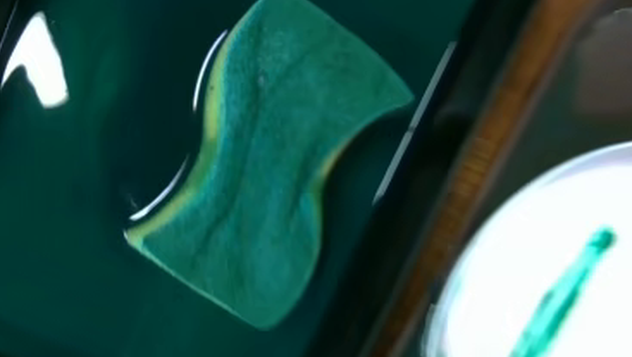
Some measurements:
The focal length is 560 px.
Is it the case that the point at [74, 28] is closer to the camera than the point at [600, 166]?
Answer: Yes.
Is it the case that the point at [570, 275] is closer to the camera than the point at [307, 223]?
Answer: No.
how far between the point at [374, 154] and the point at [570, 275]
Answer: About 4.1 in.
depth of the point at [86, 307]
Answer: About 9.0 in.
